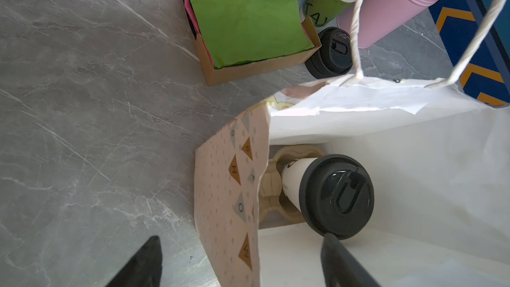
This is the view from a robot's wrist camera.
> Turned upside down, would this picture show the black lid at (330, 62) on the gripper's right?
no
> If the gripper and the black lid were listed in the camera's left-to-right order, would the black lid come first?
no
